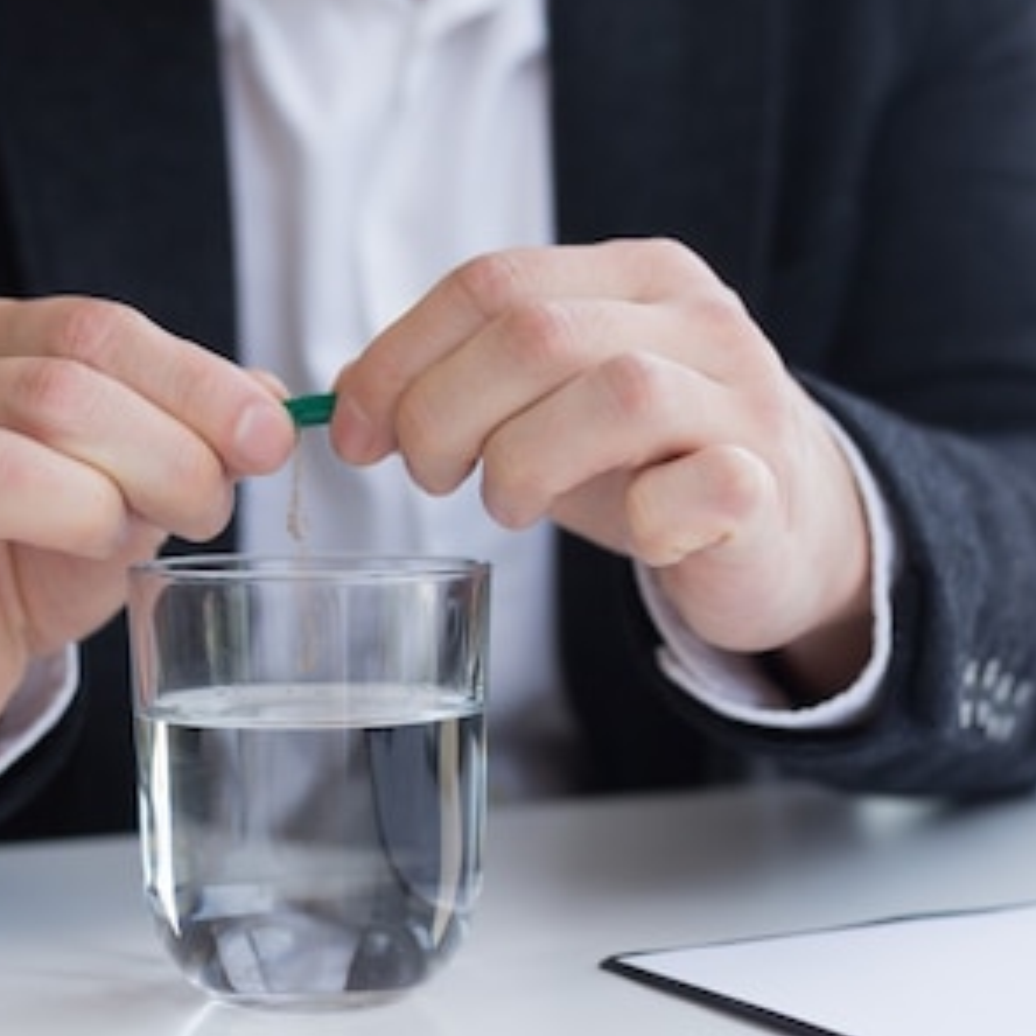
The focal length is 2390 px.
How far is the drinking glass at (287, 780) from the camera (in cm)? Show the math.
Opposite edges: (307, 555), (307, 1007)
True size ≈ 11.6 cm
Size in pixels = 1007 − 555 = 452 px
Depth = focal length × true size / size in pixels = 2390 × 11.6 / 452 = 61.3 cm
